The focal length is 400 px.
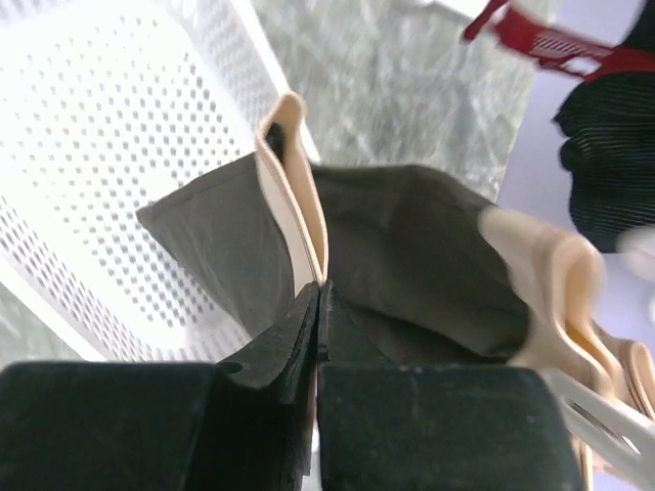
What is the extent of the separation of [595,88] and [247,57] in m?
0.341

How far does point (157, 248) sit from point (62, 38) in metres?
0.185

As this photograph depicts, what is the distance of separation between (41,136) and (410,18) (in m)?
0.405

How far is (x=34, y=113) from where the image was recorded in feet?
1.020

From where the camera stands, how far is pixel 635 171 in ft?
1.335

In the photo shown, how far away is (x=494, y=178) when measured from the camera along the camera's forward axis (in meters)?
0.634

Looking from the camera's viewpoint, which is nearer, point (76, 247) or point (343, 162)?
point (76, 247)

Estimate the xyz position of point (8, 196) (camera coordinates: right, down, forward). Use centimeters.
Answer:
(-25.5, -3.6, 31.0)

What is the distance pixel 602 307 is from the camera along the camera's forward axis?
50.8 cm

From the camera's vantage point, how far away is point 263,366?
0.246 feet

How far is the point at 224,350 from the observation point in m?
0.409

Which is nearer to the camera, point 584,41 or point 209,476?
point 209,476

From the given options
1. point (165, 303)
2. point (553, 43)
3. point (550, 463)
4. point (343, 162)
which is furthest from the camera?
point (343, 162)

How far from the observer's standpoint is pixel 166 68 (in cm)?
35.1

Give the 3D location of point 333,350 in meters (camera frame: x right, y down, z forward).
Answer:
(-0.001, 0.022, 0.085)

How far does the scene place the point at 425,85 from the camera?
1.687ft

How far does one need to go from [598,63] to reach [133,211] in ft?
1.456
